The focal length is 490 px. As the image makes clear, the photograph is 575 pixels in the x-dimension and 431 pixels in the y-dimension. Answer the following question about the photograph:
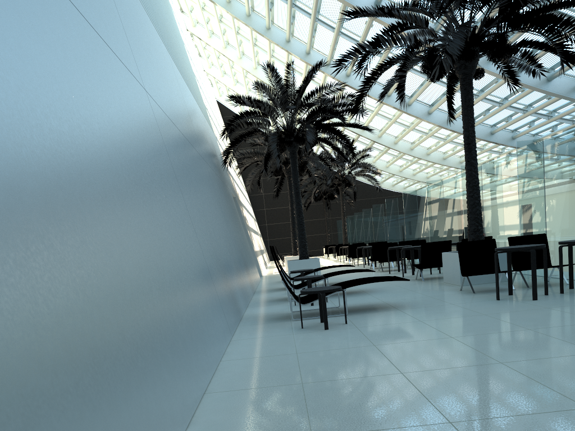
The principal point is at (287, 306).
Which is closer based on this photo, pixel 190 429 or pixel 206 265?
pixel 190 429

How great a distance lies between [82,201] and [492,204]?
36.1 feet

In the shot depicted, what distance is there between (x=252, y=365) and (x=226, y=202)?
30.2 ft

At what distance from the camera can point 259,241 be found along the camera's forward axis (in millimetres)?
29288

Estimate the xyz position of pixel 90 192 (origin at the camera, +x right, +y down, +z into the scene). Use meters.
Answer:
(-1.16, -0.67, 2.88)

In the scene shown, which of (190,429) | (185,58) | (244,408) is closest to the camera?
(190,429)

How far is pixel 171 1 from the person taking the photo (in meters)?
19.8

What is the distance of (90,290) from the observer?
241cm

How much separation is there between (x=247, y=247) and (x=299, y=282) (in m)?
2.40

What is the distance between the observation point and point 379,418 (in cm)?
306

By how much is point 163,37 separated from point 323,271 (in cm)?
1018

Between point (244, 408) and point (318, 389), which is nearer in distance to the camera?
point (244, 408)

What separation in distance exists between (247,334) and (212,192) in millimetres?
4803

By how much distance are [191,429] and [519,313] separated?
4.63 m

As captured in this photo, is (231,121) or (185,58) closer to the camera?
(231,121)

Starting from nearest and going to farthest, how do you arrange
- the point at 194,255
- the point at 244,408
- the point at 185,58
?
the point at 244,408 < the point at 194,255 < the point at 185,58

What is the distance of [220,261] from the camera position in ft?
25.8

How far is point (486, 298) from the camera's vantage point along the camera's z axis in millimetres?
7613

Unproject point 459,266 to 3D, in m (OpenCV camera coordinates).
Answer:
(3.36, -0.78, 9.56)

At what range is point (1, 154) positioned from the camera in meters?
1.98

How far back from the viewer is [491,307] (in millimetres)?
6745

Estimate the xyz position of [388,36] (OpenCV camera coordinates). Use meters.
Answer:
(1.96, -5.24, 9.51)

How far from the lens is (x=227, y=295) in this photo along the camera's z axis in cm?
737
